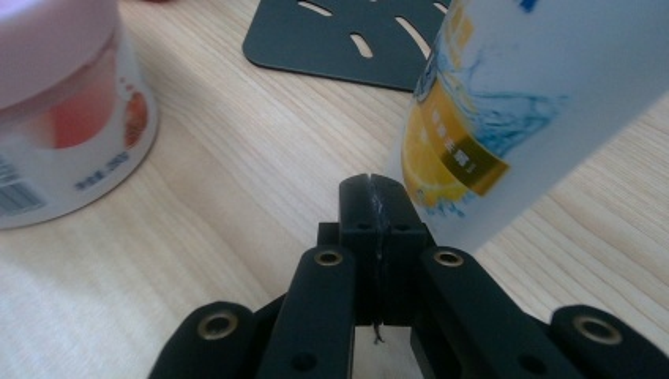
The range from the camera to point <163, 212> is 5.2 inches.
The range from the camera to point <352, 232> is 3.0 inches.
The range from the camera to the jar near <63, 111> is 4.0 inches.
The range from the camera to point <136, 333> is 4.3 inches.
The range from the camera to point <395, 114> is 7.0 inches.
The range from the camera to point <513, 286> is 5.3 inches.
